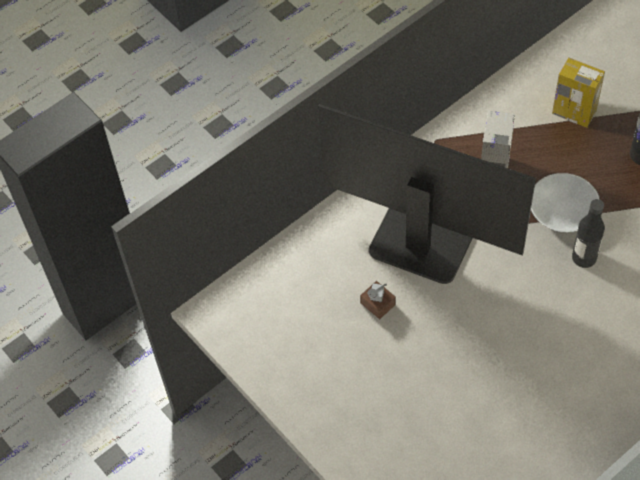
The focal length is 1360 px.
viewer distance to the monitor at pixel (426, 192): 3.02 m
distance camera to the bowl at pixel (562, 201): 3.32 m
which nearer the box at pixel (578, 92) or point (3, 479): the box at pixel (578, 92)
the bottle at pixel (589, 236) depth (from camera): 3.11 m
nearer the camera, point (332, 338) or point (343, 21): point (332, 338)
point (553, 206) range from camera: 3.31 m
point (489, 205) z-depth: 3.00 m
distance from camera to point (327, 118): 3.00 m
